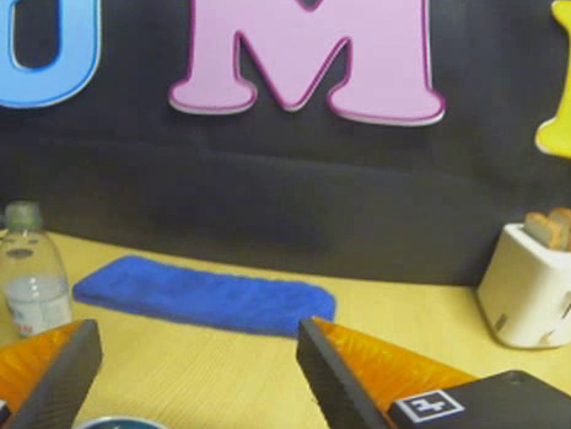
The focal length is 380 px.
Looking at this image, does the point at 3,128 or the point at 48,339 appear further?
the point at 3,128

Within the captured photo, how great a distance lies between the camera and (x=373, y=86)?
0.46 meters

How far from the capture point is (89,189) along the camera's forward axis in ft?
1.88

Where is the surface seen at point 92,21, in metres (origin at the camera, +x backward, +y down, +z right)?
(-0.436, -0.340, -0.275)

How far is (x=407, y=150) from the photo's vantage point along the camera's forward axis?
490 mm

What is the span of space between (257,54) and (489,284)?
54.3 centimetres

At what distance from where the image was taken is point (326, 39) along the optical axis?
0.43 m

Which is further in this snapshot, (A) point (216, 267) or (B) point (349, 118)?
(A) point (216, 267)

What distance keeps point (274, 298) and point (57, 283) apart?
0.30m

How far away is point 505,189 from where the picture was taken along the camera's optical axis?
49.9 centimetres

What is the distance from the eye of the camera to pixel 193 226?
23.01 inches

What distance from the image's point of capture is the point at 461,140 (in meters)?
0.48

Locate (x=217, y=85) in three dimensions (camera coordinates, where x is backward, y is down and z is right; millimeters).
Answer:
(-473, -199, -85)

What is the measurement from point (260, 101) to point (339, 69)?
0.393ft

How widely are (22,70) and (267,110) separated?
432 millimetres

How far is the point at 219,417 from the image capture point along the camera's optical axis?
29.8cm

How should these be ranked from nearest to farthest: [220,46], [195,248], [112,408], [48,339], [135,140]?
1. [48,339]
2. [112,408]
3. [220,46]
4. [135,140]
5. [195,248]

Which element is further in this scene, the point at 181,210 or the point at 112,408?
the point at 181,210

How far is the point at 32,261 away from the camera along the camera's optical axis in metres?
0.28

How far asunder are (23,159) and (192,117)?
35.2 cm

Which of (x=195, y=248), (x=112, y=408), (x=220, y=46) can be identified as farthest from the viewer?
(x=195, y=248)

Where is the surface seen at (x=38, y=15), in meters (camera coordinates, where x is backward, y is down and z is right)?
(-0.429, -0.389, -0.389)

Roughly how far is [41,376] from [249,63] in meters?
0.47
